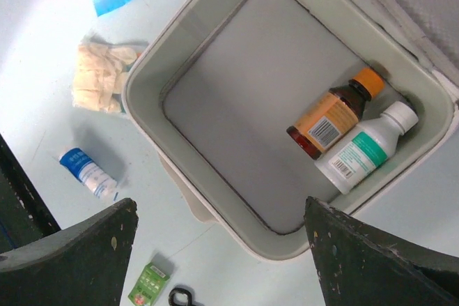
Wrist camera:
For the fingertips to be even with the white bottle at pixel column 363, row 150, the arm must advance 0.113 m.
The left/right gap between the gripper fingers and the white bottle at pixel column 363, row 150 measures 0.136 m to the right.
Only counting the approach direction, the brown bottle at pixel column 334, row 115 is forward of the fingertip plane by 0.143 m.
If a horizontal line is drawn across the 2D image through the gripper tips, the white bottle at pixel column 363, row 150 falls above it.
